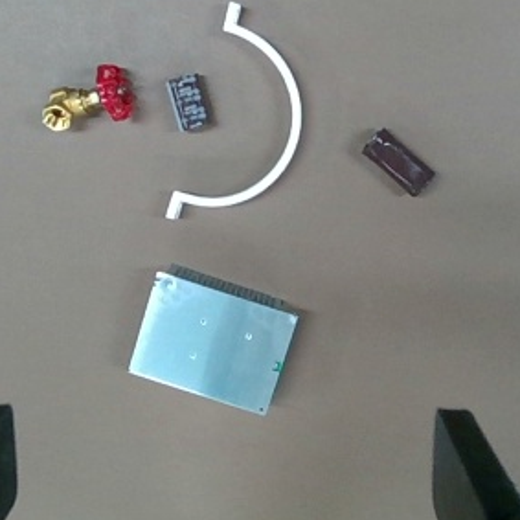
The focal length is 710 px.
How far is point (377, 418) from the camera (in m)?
0.670
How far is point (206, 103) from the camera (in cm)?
64.4
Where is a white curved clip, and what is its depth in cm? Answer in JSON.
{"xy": [232, 28], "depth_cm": 61.9}
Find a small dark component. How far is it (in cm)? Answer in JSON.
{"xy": [383, 151], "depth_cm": 62.2}
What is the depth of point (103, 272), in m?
0.667
